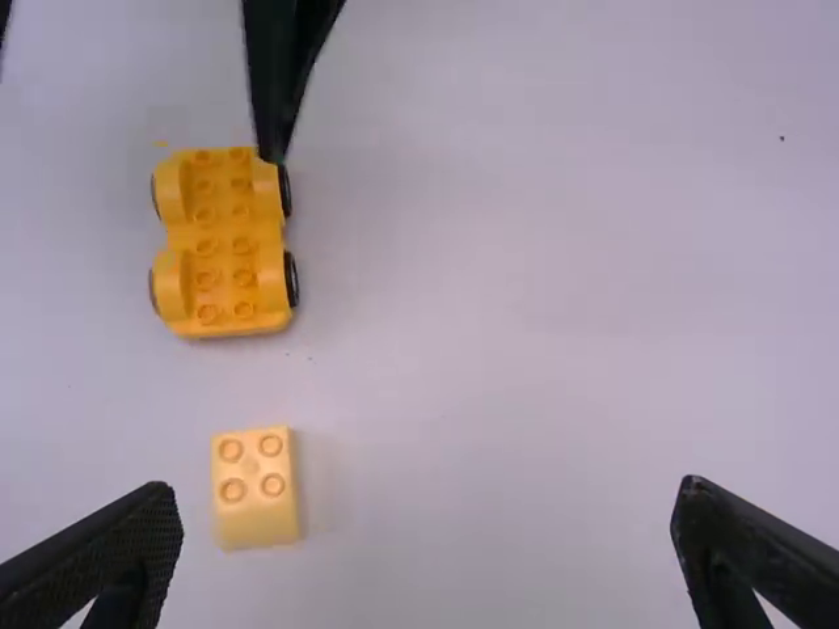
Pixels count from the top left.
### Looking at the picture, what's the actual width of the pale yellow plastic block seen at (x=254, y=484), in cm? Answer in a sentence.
The physical width of the pale yellow plastic block seen at (x=254, y=484) comes out to 3.2 cm.

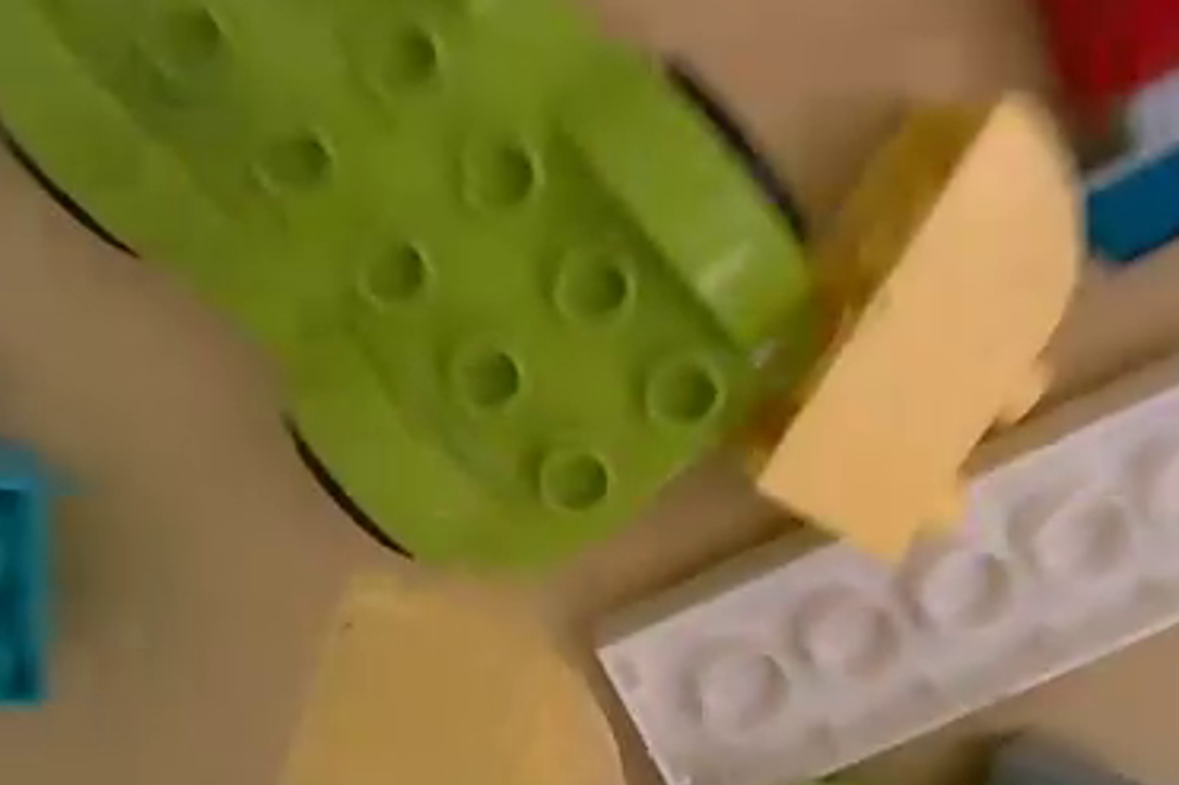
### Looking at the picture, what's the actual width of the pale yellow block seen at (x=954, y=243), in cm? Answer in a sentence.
The physical width of the pale yellow block seen at (x=954, y=243) comes out to 2.5 cm.

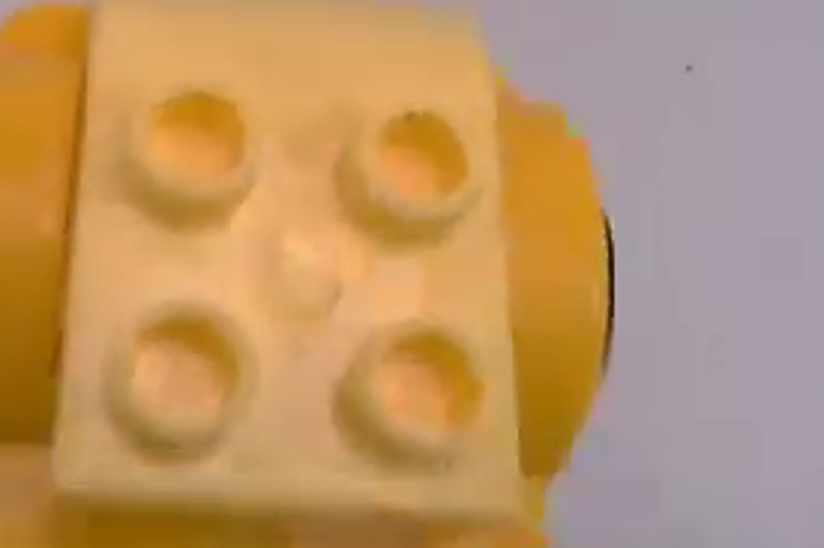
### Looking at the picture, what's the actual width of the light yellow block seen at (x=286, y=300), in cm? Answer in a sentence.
The physical width of the light yellow block seen at (x=286, y=300) comes out to 3.1 cm.

